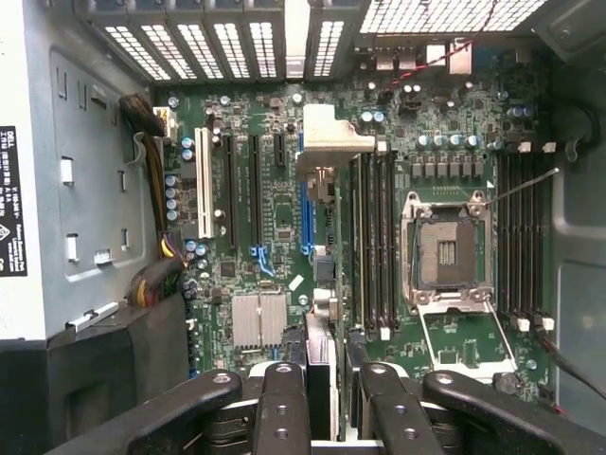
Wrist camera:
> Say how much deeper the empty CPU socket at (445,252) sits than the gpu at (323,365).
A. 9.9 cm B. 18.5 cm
B.
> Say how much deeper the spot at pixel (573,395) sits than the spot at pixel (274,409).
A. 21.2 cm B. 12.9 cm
A.
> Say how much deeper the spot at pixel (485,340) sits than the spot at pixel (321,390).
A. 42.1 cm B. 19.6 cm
B.
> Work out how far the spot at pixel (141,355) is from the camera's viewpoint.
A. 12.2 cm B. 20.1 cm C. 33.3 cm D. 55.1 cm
B.
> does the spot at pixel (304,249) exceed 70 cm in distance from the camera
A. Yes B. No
B.
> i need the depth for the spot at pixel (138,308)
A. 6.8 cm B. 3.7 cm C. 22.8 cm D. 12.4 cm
C.
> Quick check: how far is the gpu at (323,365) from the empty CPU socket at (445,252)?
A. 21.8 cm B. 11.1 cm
A.
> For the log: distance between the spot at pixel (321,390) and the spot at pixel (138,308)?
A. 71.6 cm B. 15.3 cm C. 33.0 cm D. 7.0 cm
B.
